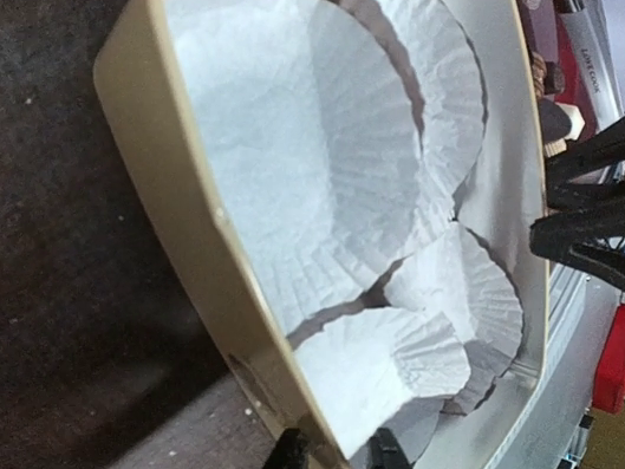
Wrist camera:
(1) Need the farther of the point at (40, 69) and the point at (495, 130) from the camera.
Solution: The point at (495, 130).
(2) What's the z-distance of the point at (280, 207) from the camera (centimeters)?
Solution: About 11.2 cm.
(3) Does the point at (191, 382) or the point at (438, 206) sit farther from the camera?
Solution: The point at (438, 206).
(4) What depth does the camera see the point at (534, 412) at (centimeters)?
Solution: About 32.6 cm.
